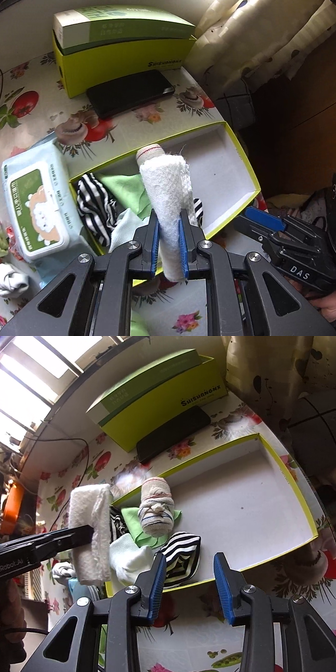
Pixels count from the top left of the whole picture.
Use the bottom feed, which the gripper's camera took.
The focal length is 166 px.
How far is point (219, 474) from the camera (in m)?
0.228
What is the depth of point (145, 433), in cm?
32.9
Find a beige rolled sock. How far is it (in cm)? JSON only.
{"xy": [157, 509], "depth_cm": 19.7}
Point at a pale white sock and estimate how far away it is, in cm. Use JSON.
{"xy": [128, 558], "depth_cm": 20.2}
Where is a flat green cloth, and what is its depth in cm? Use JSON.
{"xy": [133, 520], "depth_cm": 24.4}
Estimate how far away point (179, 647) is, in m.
0.174
